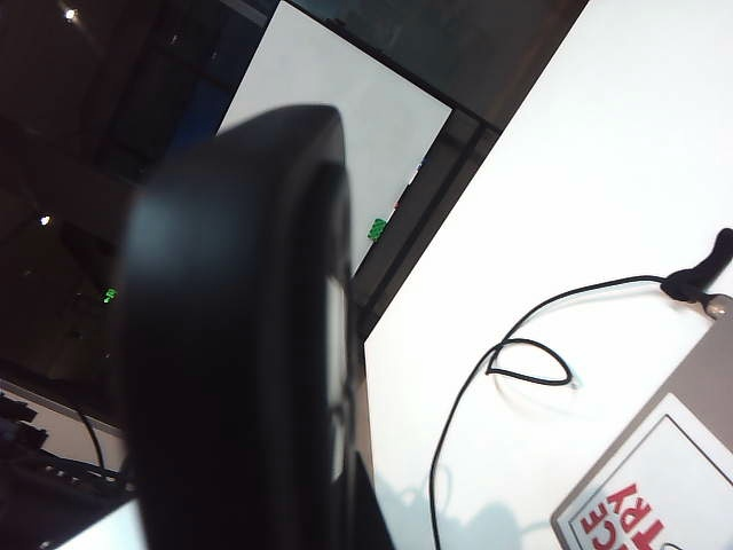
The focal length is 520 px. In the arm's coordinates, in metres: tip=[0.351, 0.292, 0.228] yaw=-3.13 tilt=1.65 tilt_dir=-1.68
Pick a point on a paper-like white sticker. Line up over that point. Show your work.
Paper-like white sticker: at (660, 495)
Spot straight below the gripper: below the picture
Gap right in the picture ≈ -0.015 m
Gap up in the picture ≈ 0.105 m
Picture right, in the arm's axes = (cos(yaw), sin(yaw)) = (cos(-3.13), sin(-3.13)) = (-1.000, -0.012)
Picture up, in the arm's axes = (-sin(yaw), cos(yaw)) = (0.012, -1.000)
Move = gap right × picture right + gap up × picture up = -0.015 × (-1.000, -0.012) + 0.105 × (0.012, -1.000) = (0.016, -0.105) m
Target = tip + move = (0.351, 0.292) + (0.016, -0.105) = (0.367, 0.187) m
Distance to move = √(0.016² + (-0.105)²) = 0.106 m
Lined up already (within 0.02 m)? 0.106 ≥ 0.02, so no
